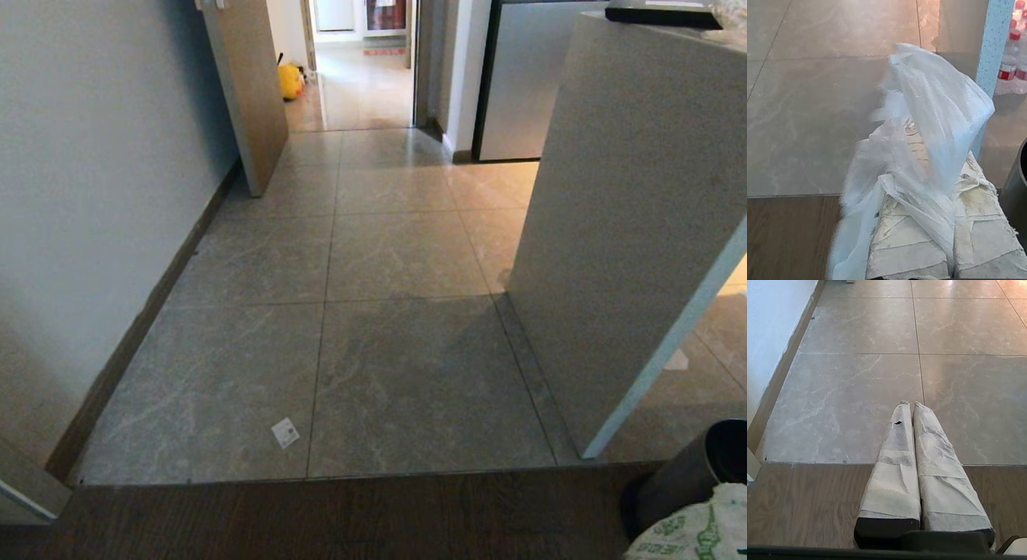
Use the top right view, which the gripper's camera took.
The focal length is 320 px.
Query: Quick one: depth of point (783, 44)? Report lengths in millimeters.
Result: Roughly 1322 mm
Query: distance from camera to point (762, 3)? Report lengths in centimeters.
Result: Roughly 157.4 cm
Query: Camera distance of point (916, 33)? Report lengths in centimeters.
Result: Roughly 132.1 cm
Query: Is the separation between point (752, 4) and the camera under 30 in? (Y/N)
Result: N
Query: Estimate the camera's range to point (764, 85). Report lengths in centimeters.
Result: Roughly 115.5 cm
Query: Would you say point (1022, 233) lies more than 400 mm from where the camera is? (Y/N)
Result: Y
